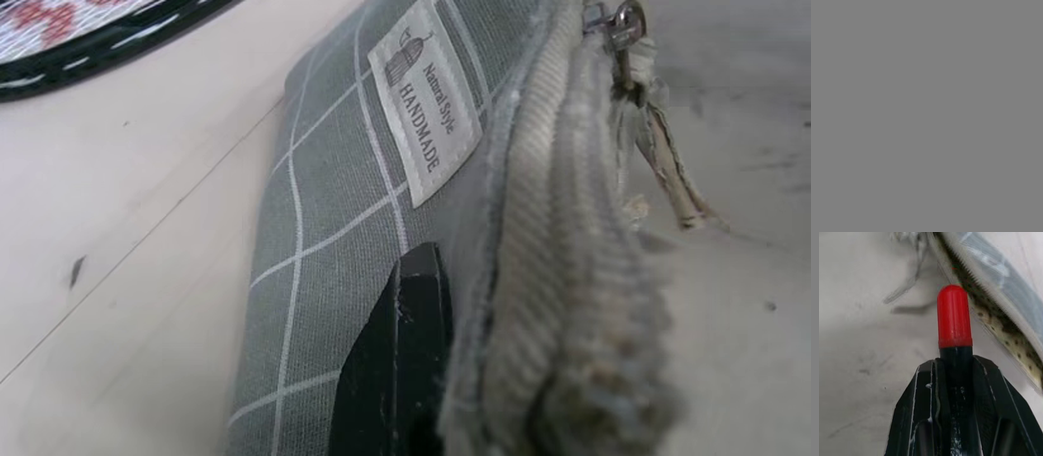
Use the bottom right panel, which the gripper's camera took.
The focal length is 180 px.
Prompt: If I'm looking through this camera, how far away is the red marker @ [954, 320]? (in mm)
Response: 90

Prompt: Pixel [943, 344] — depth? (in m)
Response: 0.090

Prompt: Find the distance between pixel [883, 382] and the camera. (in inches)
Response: 5.8

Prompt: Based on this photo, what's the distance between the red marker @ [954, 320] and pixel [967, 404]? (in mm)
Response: 40

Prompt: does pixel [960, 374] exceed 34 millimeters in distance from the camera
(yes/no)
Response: yes

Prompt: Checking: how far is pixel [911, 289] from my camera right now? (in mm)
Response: 166

